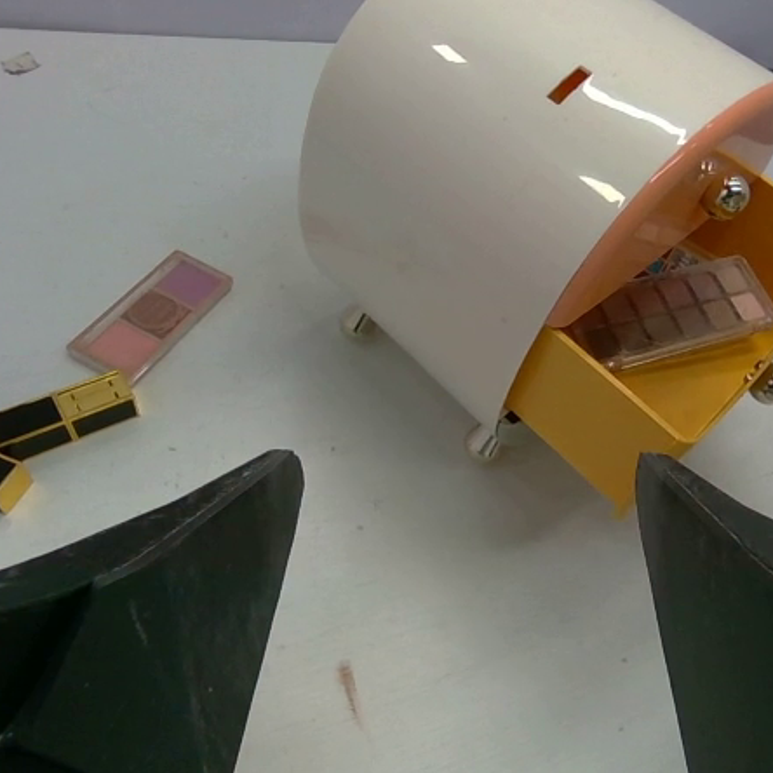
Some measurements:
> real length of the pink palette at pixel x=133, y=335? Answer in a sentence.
Based on the photo, the length of the pink palette at pixel x=133, y=335 is estimated at 104 mm.
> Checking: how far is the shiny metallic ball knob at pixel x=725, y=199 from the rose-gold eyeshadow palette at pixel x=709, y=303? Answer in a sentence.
Taking depth into account, the shiny metallic ball knob at pixel x=725, y=199 and the rose-gold eyeshadow palette at pixel x=709, y=303 are 105 mm apart.
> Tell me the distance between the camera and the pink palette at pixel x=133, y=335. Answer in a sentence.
The range from the camera to the pink palette at pixel x=133, y=335 is 438 mm.
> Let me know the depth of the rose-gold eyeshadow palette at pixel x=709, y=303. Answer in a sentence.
Relative to the camera, the rose-gold eyeshadow palette at pixel x=709, y=303 sits at a depth of 420 mm.
